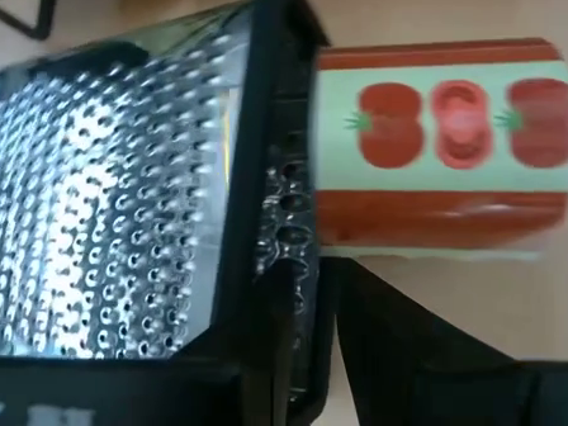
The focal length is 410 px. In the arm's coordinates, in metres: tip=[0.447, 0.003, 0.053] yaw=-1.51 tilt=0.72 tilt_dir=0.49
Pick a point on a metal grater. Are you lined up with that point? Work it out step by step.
Metal grater: at (80, 198)
Where the gripper would land, going straight down: (311, 273)
Error right in the picture ≈ -0.068 m
Error up in the picture ≈ 0.023 m
Picture right, in the arm's axes = (cos(yaw), sin(yaw)) = (cos(-1.51), sin(-1.51)) = (0.061, -0.998)
Picture up, in the arm's axes = (-sin(yaw), cos(yaw)) = (0.998, 0.061)
Move = error right × picture right + error up × picture up = -0.068 × (0.061, -0.998) + 0.023 × (0.998, 0.061) = (0.019, 0.069) m
Goal = tip + move = (0.447, 0.003) + (0.019, 0.069) = (0.466, 0.072) m
Length of the move = √(0.019² + 0.069²) = 0.072 m
Lined up (within 0.02 m)? 0.072 ≥ 0.02, so no
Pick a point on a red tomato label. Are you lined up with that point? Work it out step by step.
Red tomato label: at (441, 140)
Where the gripper would land, going straight down: (311, 273)
Error right in the picture ≈ 0.035 m
Error up in the picture ≈ 0.024 m
Picture right, in the arm's axes = (cos(yaw), sin(yaw)) = (cos(-1.51), sin(-1.51)) = (0.061, -0.998)
Picture up, in the arm's axes = (-sin(yaw), cos(yaw)) = (0.998, 0.061)
Move = error right × picture right + error up × picture up = 0.035 × (0.061, -0.998) + 0.024 × (0.998, 0.061) = (0.026, -0.033) m
Goal = tip + move = (0.447, 0.003) + (0.026, -0.033) = (0.473, -0.030) m
Length of the move = √(0.026² + (-0.033)²) = 0.042 m
Lined up (within 0.02 m)? 0.042 ≥ 0.02, so no
